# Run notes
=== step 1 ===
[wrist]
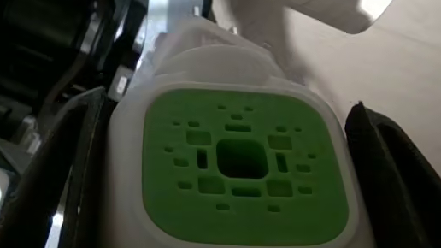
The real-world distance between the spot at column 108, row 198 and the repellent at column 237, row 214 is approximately 0.021 m.
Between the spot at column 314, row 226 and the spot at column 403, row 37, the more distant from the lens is the spot at column 403, row 37.
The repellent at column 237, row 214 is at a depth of 0.084 m.
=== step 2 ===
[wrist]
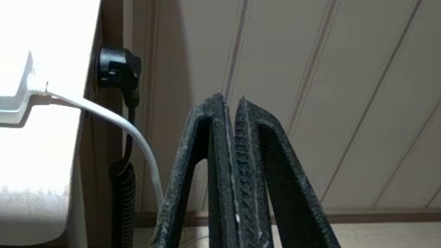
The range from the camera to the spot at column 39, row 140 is 0.323 m.
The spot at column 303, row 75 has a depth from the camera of 0.634 m.
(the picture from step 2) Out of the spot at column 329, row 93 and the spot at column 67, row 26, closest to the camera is the spot at column 67, row 26.
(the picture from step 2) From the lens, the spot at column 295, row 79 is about 0.637 m away.
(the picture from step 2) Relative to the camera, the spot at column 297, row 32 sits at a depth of 0.587 m.
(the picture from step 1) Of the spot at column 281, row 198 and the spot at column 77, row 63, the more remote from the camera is the spot at column 77, row 63.
